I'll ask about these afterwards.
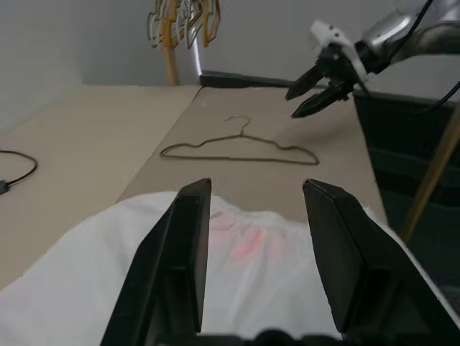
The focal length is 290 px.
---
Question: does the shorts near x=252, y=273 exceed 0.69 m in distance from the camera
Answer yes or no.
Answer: No.

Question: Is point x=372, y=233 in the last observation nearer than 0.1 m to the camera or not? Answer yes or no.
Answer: Yes.

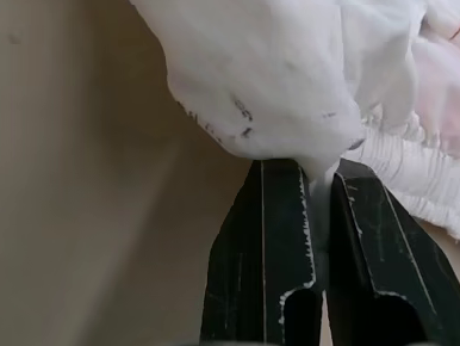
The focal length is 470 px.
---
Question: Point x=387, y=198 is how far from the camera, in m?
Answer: 0.071

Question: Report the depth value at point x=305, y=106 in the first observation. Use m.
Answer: 0.447

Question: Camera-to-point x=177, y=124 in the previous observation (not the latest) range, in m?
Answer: 0.632

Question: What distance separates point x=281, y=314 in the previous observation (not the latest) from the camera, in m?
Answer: 0.278

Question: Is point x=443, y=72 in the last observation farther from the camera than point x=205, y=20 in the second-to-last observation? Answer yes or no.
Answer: No.

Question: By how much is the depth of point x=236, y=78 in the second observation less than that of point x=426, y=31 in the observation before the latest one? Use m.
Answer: 0.310

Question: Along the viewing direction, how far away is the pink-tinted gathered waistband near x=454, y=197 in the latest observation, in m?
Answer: 0.138

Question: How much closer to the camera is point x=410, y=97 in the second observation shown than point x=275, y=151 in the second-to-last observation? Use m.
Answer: 0.400

